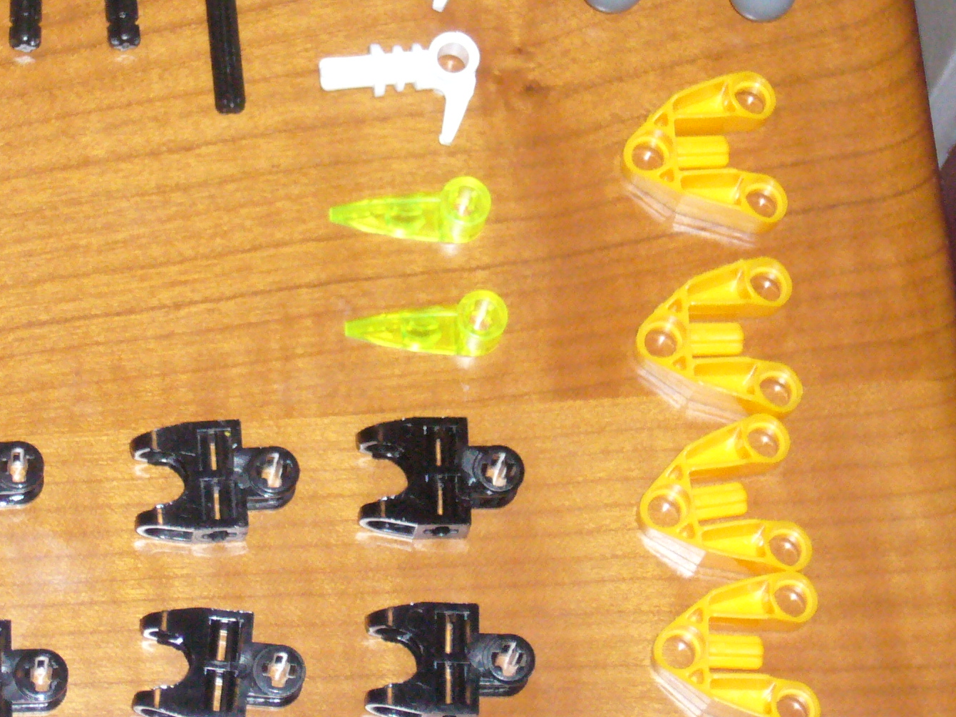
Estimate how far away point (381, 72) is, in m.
0.674
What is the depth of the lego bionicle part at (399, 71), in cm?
67.8
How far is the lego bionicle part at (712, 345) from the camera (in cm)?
65.6
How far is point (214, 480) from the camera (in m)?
0.643
